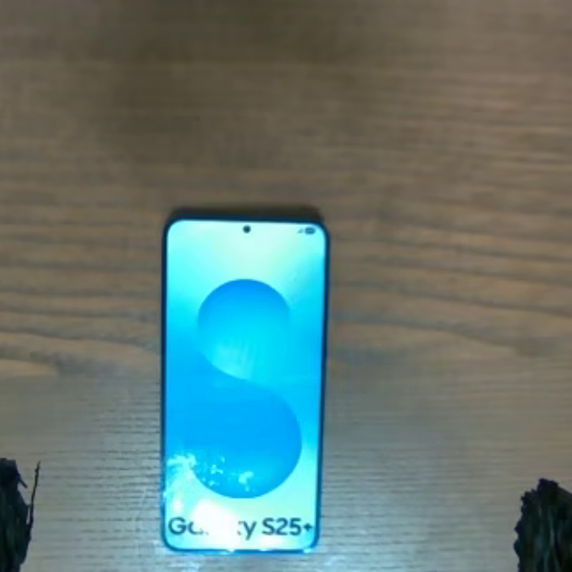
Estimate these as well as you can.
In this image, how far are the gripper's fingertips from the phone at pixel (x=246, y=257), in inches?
6.8 inches
